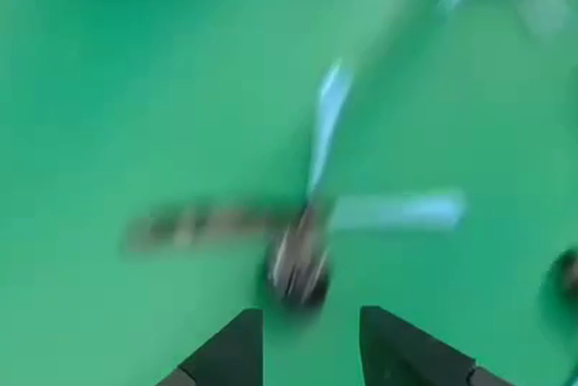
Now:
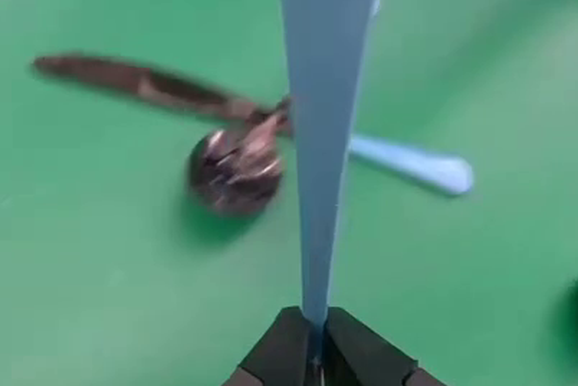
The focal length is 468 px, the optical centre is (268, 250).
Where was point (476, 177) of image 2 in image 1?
[458, 202]
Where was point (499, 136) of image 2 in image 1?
[466, 158]
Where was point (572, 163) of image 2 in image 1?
[526, 159]
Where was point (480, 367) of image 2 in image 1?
[501, 356]
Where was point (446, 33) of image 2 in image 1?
[401, 81]
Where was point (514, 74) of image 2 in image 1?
[462, 97]
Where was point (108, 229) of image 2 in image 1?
hidden
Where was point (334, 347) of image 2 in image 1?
on the gripper
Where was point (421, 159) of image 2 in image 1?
[414, 205]
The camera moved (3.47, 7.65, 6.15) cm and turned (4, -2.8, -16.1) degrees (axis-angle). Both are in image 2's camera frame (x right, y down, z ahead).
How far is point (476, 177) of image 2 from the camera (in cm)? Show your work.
In image 1: (458, 202)
Lens distortion: small
Without the rotation = (458, 202) rotated by (-4, 2.8, 16.1) degrees = (486, 293)
Shift in y = 293 - 177 = 116 px
Pixels from centre = 293 - 250 = 43 px
Depth = (focal length × move down - pixels from centre × move ahead) / shift = (468 × 7.65 - 43 × 6.15) / 116 = (3580.2 - 264.45) / 116 = 3315.75 / 116 = 28.6 cm
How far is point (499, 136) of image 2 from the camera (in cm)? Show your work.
In image 1: (466, 158)
Lens distortion: small
Without the rotation = (466, 158) rotated by (-4, 2.8, 16.1) degrees = (505, 252)
Shift in y = 252 - 136 = 116 px
Pixels from centre = 252 - 250 = 2 px
Depth = (focal length × move down - pixels from centre × move ahead) / shift = (468 × 7.65 - 2 × 6.15) / 116 = (3580.2 - 12.3) / 116 = 3567.9 / 116 = 30.8 cm
